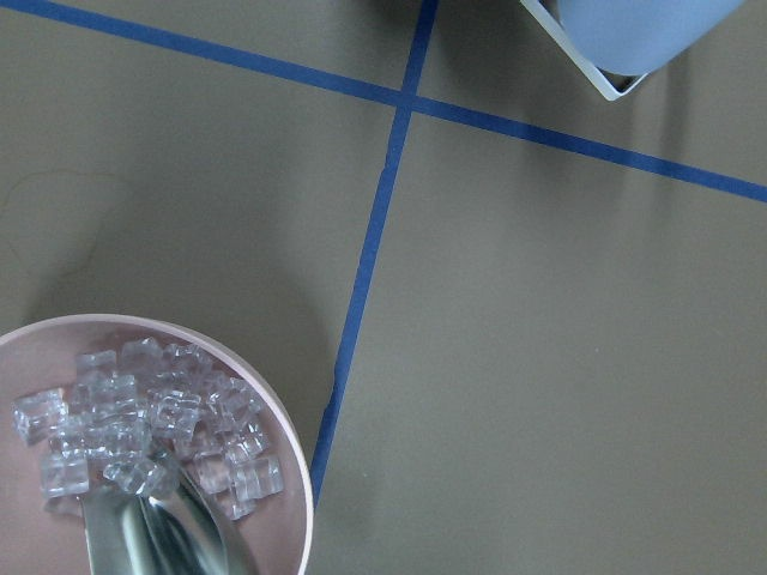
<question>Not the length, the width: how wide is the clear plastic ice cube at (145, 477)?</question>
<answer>2 centimeters</answer>
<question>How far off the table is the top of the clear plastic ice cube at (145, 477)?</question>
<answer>5 centimeters</answer>
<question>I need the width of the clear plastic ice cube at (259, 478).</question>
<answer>3 centimeters</answer>
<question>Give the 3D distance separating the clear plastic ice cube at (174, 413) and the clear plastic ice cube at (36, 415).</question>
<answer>8 centimeters</answer>
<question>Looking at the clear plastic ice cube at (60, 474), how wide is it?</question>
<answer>3 centimeters</answer>
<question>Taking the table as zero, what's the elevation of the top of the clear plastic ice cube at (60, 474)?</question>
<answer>3 centimeters</answer>
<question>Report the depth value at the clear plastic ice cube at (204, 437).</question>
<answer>35 centimeters</answer>
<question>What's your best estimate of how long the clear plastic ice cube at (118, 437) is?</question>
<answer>4 centimeters</answer>
